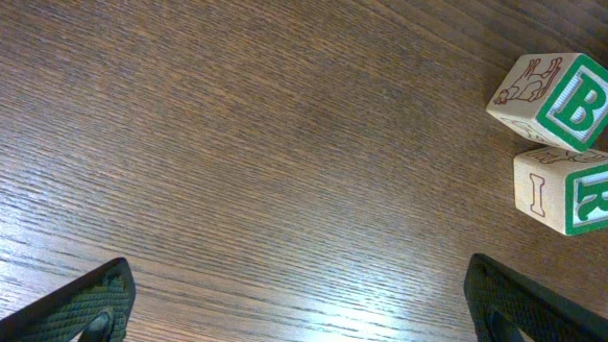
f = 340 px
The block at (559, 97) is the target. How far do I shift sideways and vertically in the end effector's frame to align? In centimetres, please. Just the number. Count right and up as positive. [10.0, 3.5]
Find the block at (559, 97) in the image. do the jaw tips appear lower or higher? lower
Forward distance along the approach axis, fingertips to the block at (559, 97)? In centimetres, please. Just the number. 5.6
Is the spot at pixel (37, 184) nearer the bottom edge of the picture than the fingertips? no
